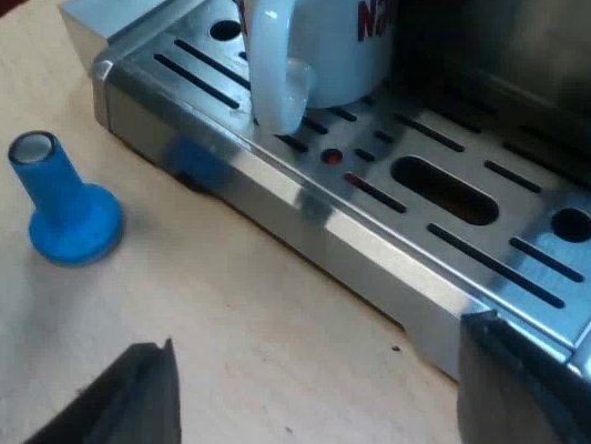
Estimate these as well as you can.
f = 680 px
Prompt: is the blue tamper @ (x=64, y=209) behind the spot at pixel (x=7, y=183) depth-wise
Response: nope

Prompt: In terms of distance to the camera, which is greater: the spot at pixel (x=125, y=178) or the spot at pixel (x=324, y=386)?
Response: The spot at pixel (x=125, y=178) is farther.

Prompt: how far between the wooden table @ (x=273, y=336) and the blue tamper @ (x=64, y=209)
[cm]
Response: I'd say 12.7cm.

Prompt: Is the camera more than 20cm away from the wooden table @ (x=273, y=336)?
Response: yep

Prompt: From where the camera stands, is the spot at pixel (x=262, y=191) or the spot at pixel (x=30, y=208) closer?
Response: The spot at pixel (x=262, y=191), I think.

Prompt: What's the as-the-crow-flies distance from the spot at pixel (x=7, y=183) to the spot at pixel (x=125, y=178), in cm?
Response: Somewhere around 7.2cm.

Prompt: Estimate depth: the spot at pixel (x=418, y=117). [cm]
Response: 34.4cm or so.

